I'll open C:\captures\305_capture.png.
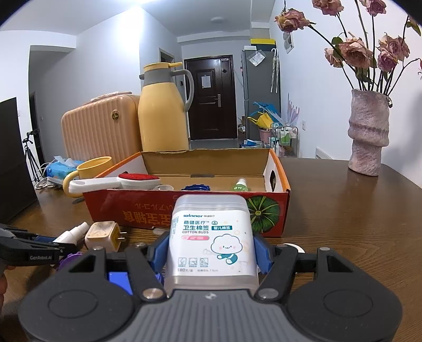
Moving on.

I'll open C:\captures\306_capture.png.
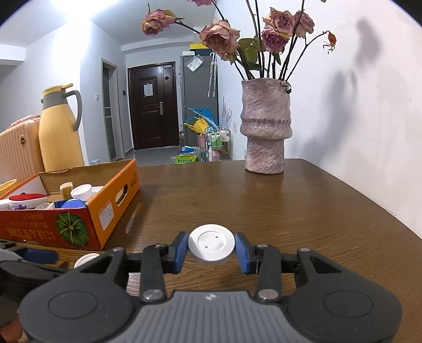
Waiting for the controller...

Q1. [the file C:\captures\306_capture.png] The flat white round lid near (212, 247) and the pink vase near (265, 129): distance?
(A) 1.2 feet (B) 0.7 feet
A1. A

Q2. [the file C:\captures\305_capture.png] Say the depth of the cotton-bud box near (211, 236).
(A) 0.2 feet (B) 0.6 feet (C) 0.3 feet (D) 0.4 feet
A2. D

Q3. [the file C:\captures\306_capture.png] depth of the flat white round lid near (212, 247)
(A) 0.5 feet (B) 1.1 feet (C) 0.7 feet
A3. A

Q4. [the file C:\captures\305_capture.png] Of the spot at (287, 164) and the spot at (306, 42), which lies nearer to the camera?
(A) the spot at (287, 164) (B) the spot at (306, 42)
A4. A

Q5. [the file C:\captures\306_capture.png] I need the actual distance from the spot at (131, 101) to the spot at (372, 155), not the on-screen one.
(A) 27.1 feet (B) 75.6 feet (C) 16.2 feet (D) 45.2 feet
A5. C

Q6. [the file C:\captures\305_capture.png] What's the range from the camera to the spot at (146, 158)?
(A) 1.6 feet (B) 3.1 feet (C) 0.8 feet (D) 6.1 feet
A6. A

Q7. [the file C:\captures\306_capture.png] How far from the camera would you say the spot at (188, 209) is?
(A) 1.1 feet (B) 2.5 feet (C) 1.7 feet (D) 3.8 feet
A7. A

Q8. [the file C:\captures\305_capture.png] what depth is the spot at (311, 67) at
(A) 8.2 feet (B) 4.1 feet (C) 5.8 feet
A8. B

